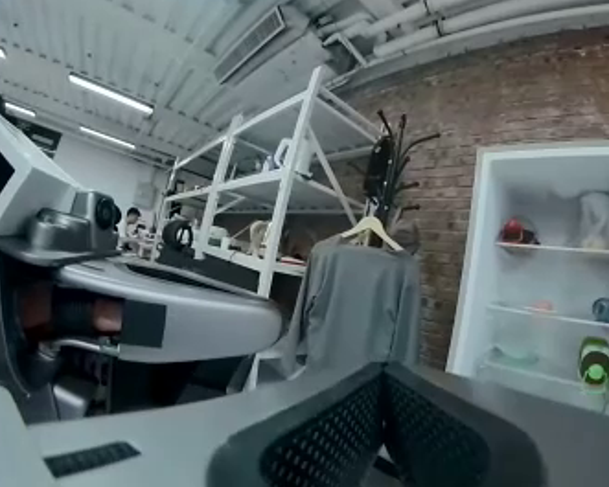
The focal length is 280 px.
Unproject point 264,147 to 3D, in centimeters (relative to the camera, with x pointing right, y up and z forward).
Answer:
(-32.1, 70.7, 207.9)

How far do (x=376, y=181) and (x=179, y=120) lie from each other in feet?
13.484

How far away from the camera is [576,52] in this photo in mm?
765

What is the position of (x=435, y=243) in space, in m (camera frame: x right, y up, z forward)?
(0.649, -0.002, 1.287)

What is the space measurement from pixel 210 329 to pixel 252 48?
2.416 meters

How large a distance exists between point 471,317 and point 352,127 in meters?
1.269

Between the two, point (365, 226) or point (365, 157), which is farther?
point (365, 157)

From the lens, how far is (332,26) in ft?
5.402

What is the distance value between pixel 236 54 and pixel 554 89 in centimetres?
233.4

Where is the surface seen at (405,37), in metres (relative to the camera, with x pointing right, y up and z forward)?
(0.529, 1.249, 1.354)

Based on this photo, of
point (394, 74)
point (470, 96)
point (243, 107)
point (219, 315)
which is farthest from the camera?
point (243, 107)

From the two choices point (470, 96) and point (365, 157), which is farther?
point (365, 157)

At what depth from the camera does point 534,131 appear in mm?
940

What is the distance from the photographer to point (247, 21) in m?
1.994

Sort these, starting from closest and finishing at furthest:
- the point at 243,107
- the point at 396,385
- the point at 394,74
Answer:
the point at 396,385 → the point at 394,74 → the point at 243,107

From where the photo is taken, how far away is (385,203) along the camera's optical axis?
1.049 m

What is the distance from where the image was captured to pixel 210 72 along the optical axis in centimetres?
281.2

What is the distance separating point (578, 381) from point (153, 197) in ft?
21.546

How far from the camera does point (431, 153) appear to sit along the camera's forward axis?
138.2 cm

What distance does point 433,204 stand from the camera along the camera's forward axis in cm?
132.7

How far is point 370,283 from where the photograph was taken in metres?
0.962

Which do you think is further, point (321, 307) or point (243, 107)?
point (243, 107)

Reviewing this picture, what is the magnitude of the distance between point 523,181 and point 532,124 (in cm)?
61.1
